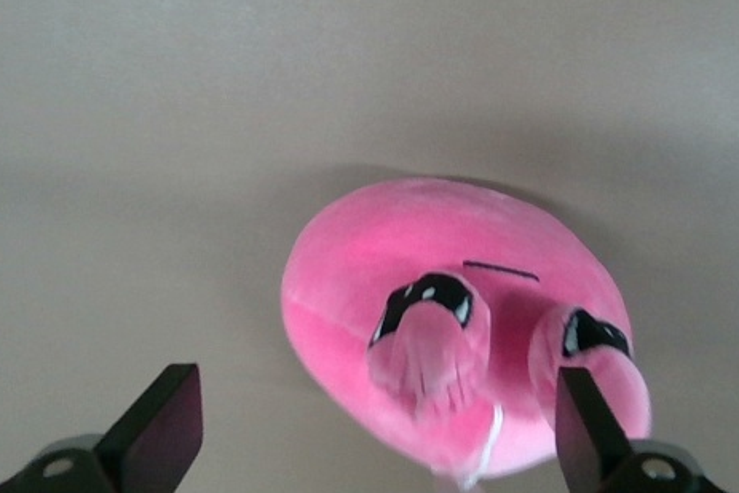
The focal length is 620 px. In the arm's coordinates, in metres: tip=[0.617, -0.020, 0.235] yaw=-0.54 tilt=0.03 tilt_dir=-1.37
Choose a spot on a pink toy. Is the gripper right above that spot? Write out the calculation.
Pink toy: at (438, 299)
Where the gripper would land: (386, 307)
Offset right in the picture: about 0.021 m
Offset up in the picture: about 0.004 m
Picture right, in the arm's axes = (cos(yaw), sin(yaw)) = (cos(-0.54), sin(-0.54)) = (0.858, -0.514)
Picture up, in the arm's axes = (-sin(yaw), cos(yaw)) = (0.514, 0.858)
Move = offset right * picture right + offset up * picture up = 0.021 * (0.858, -0.514) + 0.004 * (0.514, 0.858) = (0.020, -0.007) m
Goal = tip + move = (0.617, -0.020) + (0.020, -0.007) = (0.637, -0.027) m
Distance to move = sqrt(0.020^2 + (-0.007)^2) = 0.021 m
Lined up (within 0.02 m)? 0.021 >= 0.02, so no
